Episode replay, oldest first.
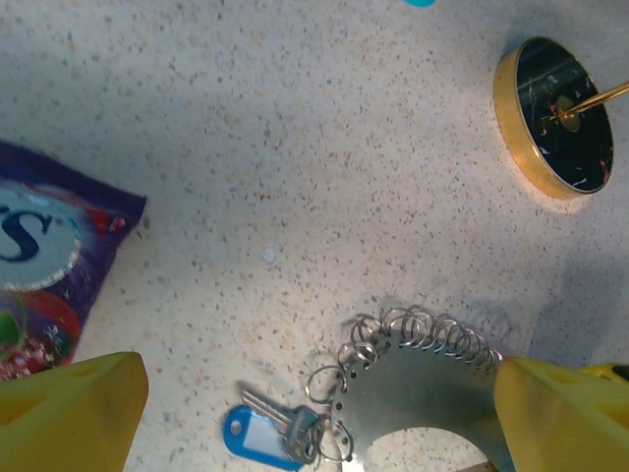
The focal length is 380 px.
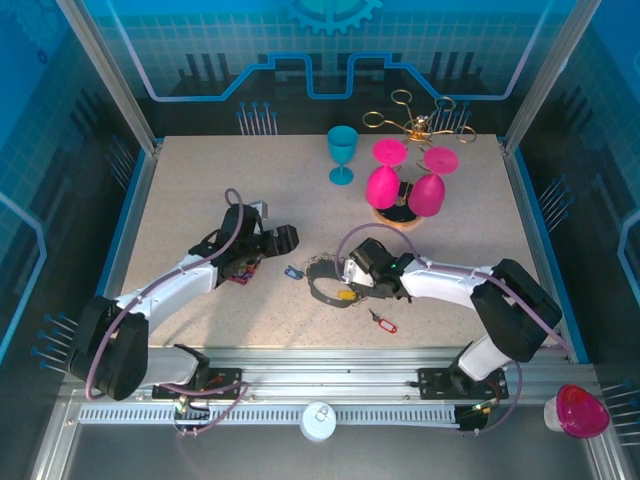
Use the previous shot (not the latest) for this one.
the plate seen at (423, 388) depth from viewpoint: 9.5 inches
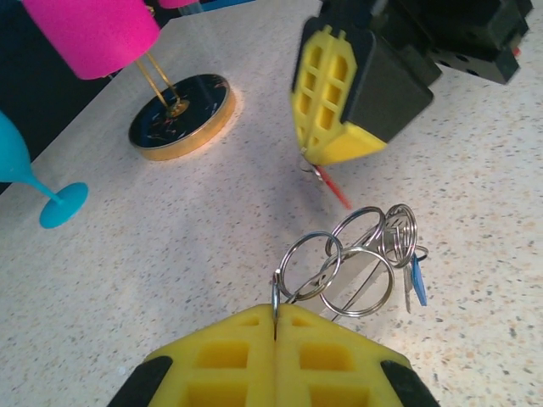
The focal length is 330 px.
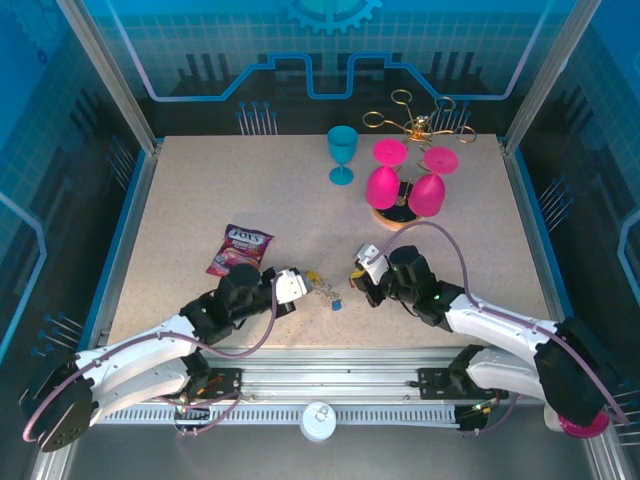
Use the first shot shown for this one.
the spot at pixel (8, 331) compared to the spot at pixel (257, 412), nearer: the spot at pixel (8, 331)
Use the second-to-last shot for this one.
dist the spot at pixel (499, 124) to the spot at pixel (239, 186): 9.4 inches
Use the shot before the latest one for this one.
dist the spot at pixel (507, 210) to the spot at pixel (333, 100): 6.3 inches
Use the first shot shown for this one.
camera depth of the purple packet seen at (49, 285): 5.4 inches
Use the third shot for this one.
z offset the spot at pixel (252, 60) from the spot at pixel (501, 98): 8.2 inches
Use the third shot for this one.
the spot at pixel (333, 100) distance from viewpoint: 6.3 inches
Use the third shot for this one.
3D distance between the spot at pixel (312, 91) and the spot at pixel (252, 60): 14.6 inches
